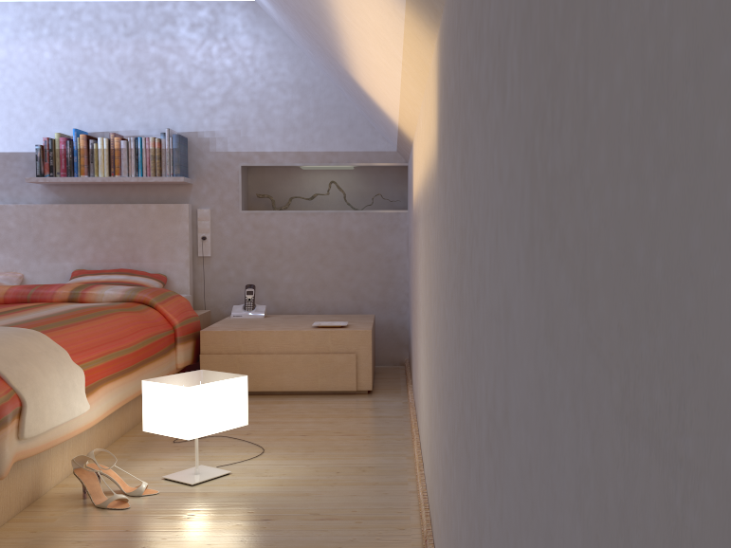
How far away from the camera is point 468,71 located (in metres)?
1.10

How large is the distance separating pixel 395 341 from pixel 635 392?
4.82 meters

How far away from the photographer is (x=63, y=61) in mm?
5136

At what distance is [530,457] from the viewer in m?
0.61

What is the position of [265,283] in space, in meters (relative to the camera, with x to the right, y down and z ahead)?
(-0.61, 0.06, 5.16)

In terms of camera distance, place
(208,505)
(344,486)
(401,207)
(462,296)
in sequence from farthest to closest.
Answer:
(401,207) > (344,486) > (208,505) > (462,296)

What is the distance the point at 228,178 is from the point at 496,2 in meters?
4.45

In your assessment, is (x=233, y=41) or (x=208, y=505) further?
(x=233, y=41)

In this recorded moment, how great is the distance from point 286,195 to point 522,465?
487cm

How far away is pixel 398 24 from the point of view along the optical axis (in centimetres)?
209

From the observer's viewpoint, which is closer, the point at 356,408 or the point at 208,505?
the point at 208,505

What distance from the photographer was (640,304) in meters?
0.34

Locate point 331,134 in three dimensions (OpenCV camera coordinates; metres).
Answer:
(-0.20, -0.85, 5.11)

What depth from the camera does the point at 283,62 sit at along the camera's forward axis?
5.10m

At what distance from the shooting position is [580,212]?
448mm

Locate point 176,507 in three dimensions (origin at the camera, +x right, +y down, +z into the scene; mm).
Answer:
(-556, 690, 2502)

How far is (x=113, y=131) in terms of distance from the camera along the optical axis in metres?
5.15

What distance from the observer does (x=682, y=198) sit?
290 mm

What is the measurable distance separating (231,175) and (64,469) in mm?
2636

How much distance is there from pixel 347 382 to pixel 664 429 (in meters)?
3.94

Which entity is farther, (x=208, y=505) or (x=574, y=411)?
(x=208, y=505)

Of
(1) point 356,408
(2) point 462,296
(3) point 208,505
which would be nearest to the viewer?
(2) point 462,296

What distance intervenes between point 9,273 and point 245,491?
10.1 ft
